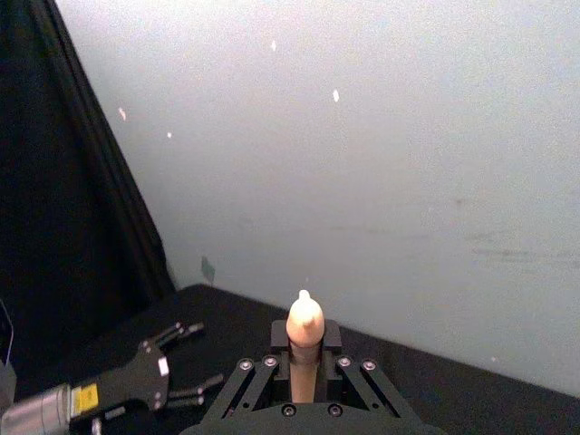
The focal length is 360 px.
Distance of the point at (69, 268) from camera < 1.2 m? Yes.
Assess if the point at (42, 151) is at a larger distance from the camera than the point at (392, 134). Yes.
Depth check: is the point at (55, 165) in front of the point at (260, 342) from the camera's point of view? No.
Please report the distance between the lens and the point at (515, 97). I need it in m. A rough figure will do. 0.31 m.
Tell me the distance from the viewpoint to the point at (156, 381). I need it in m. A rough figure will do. 0.37 m.
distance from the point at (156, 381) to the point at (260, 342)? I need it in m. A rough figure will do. 0.26 m.
